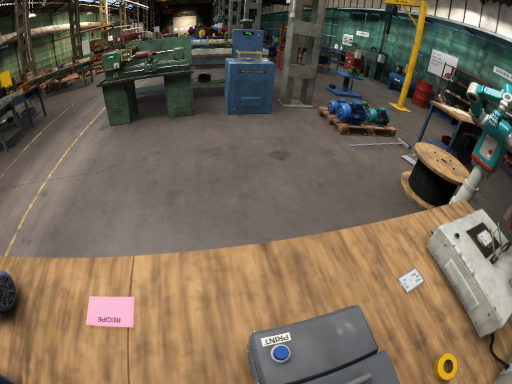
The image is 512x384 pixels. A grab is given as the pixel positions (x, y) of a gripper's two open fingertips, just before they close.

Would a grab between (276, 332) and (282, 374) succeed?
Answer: Yes

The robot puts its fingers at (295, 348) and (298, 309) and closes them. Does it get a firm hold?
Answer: No

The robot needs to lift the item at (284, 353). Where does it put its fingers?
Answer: [[268, 341], [293, 364]]

